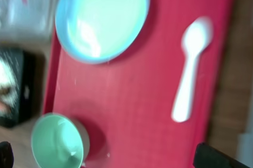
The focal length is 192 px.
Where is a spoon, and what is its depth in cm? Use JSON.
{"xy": [189, 70], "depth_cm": 29.1}
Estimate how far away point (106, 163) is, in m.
0.358
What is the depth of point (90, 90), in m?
0.376
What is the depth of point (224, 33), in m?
0.280
